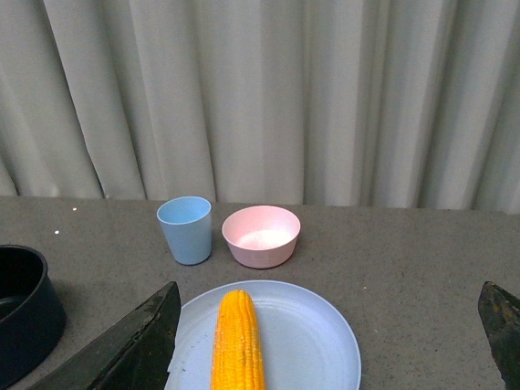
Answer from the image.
the corn from fingertips, gripper axes: Left: 57 millimetres, down: 232 millimetres, forward: 130 millimetres.
